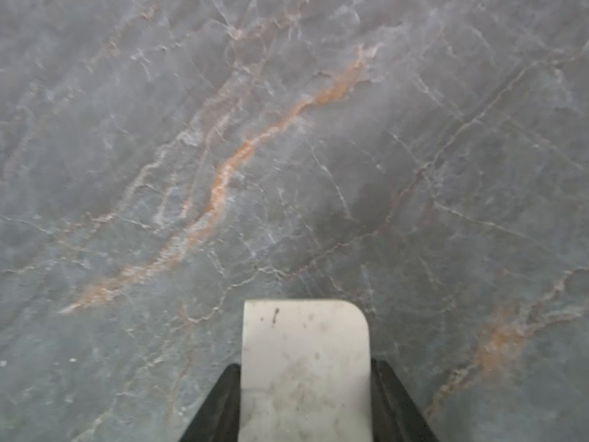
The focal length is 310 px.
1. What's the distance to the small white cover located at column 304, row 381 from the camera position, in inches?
around 3.5 in
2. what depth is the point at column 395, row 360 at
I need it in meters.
around 0.106 m
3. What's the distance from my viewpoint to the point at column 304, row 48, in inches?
around 4.9 in
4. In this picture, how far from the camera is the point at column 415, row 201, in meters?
around 0.108 m
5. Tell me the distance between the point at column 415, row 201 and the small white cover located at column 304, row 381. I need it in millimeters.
around 65 mm
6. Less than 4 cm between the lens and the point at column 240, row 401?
nope
